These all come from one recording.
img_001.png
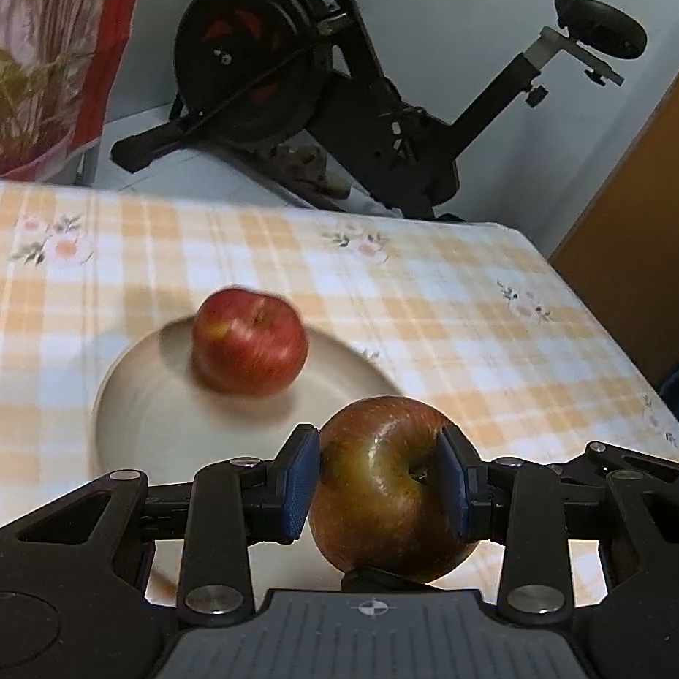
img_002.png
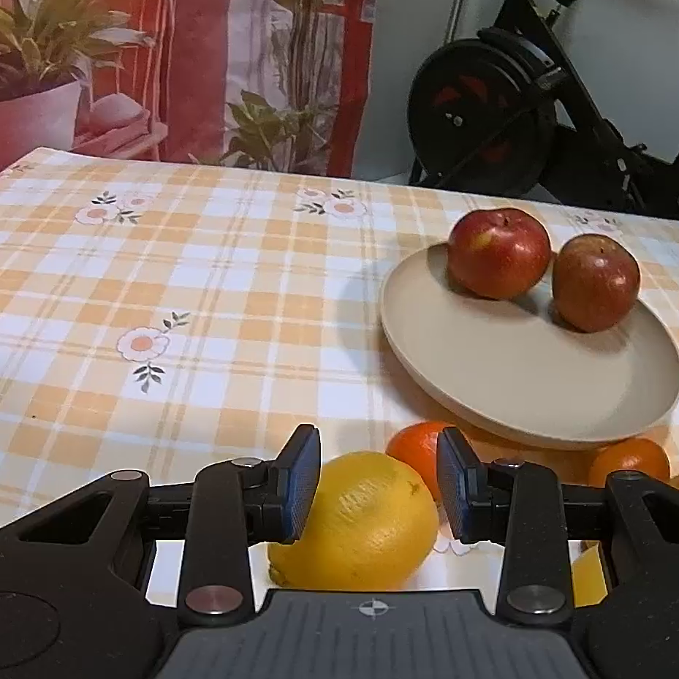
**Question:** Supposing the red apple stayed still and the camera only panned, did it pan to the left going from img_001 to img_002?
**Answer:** yes

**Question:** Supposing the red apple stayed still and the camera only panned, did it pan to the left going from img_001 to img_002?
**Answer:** yes

